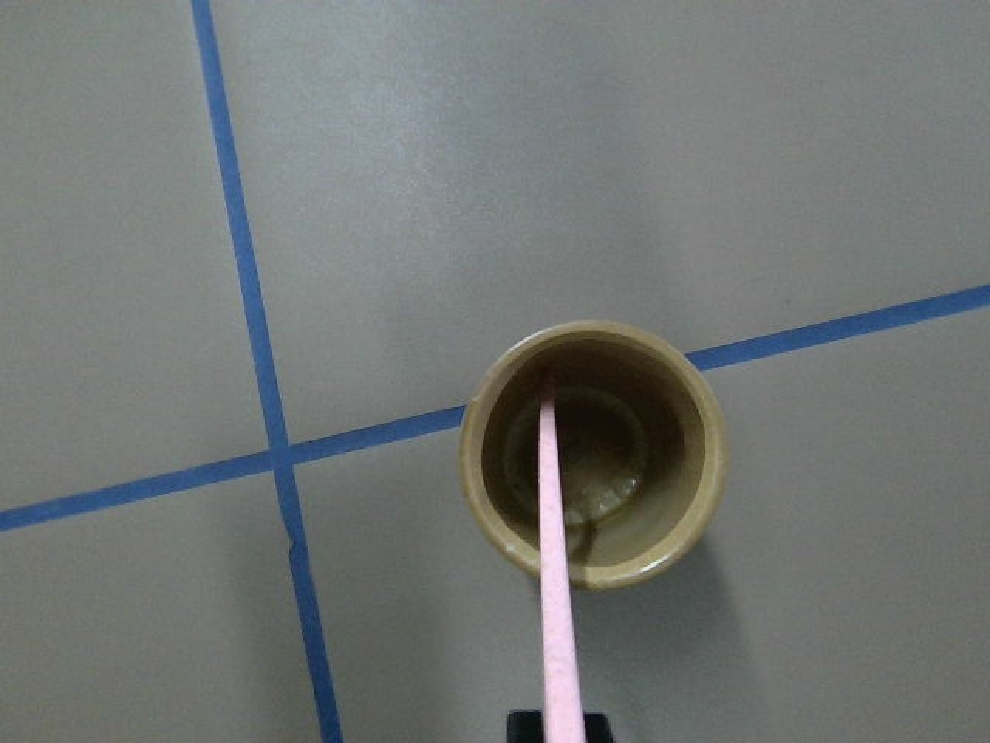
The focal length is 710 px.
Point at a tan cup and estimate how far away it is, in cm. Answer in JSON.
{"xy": [641, 426], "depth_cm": 30.3}
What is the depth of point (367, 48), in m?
0.375
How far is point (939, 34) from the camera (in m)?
0.356
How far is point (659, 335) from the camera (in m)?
0.349
